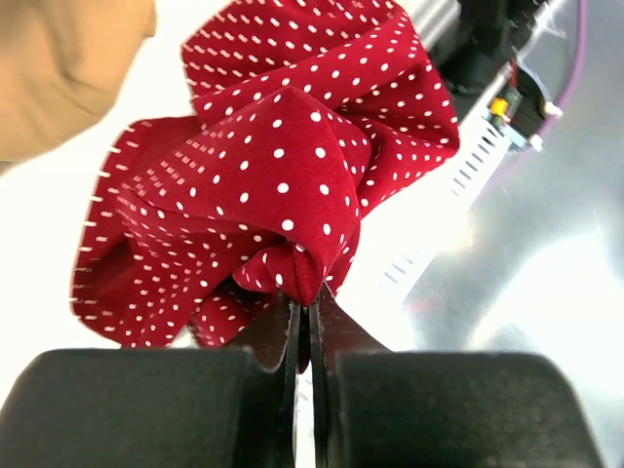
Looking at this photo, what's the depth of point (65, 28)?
around 26.1 centimetres
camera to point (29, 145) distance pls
around 27.6 centimetres
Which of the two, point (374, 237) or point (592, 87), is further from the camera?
point (592, 87)
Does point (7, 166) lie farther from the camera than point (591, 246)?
no
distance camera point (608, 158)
around 37.6 centimetres
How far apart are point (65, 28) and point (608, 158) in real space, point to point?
around 48.6 centimetres
